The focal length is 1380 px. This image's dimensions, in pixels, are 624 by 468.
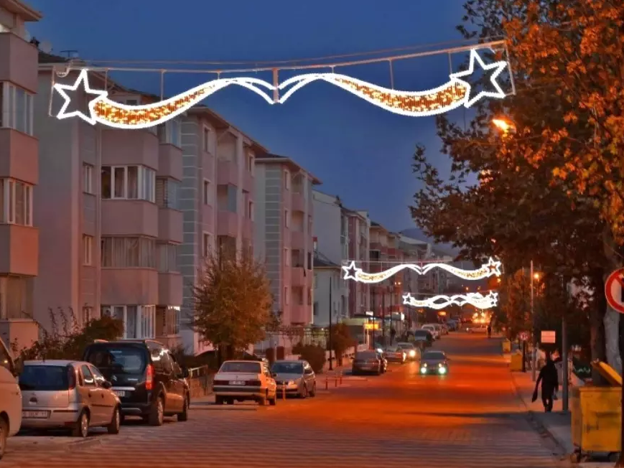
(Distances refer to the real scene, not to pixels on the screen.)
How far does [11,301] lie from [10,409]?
70.0 ft

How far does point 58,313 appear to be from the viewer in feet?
165

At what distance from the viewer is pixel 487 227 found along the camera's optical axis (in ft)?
96.5

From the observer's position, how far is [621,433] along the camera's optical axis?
816 inches

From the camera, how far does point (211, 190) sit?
2814 inches

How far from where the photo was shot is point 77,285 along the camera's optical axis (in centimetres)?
5103

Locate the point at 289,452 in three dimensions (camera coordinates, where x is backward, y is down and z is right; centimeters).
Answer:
(-2455, 390, -40)

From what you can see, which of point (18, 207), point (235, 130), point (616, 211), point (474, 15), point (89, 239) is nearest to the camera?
point (616, 211)

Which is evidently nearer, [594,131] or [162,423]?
[594,131]

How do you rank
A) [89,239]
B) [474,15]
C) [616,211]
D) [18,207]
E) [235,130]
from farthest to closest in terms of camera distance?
[235,130]
[89,239]
[18,207]
[474,15]
[616,211]

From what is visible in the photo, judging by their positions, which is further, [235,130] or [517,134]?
[235,130]

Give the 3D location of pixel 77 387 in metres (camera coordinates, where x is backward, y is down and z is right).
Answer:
(-27.06, 3.03, -4.62)

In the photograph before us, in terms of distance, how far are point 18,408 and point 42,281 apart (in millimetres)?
28095

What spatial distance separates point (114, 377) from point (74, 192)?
757 inches

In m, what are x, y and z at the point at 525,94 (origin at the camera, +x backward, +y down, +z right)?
(-26.26, -2.64, 4.02)

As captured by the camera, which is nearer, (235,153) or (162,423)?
(162,423)

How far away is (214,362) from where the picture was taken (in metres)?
61.7

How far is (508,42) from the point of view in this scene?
18407mm

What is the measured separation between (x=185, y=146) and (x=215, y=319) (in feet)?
40.5

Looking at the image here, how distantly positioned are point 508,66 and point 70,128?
98.4 ft

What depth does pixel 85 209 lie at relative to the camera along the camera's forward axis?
51.9 m

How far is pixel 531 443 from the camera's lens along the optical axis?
97.2 ft

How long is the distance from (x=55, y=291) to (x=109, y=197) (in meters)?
6.16
